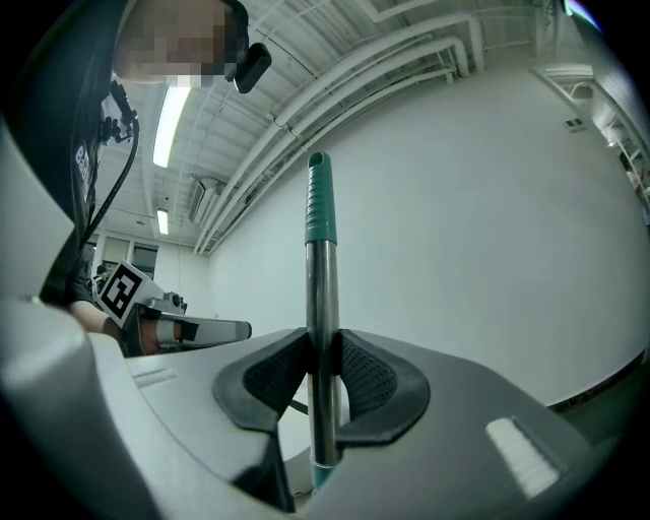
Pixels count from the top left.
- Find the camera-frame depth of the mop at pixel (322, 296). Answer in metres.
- Approximately 0.096 meters
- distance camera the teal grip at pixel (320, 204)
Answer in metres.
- Approximately 0.108 meters
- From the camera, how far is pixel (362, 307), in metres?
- Approximately 0.848 meters
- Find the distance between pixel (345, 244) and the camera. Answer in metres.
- Approximately 1.000 meters
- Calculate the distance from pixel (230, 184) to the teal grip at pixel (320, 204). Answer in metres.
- Approximately 1.986 meters
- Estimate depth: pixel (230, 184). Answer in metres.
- Approximately 1.566 meters
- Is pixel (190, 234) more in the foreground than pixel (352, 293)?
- No
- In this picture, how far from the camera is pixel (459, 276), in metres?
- Approximately 0.556 meters
